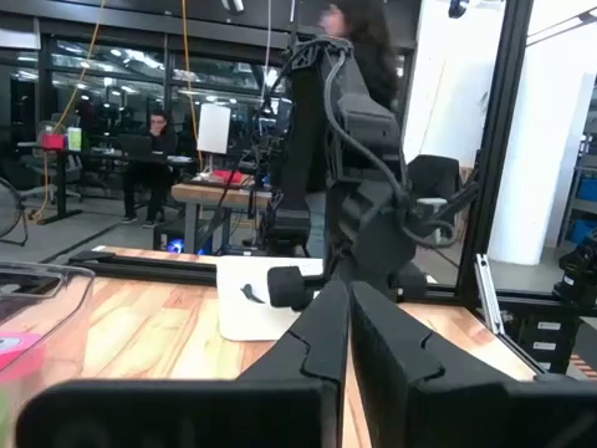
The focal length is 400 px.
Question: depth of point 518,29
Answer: roughly 0.661 m

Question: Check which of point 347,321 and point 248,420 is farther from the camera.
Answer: point 347,321

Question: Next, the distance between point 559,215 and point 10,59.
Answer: roughly 6.265 m

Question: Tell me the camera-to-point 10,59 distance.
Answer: roughly 4.219 m

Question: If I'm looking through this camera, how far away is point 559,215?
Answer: roughly 4.629 m

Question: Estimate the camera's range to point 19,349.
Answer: roughly 0.392 m

